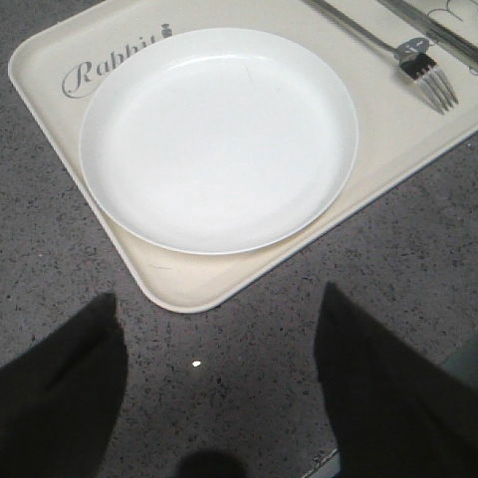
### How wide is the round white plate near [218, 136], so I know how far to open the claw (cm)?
18.0 centimeters

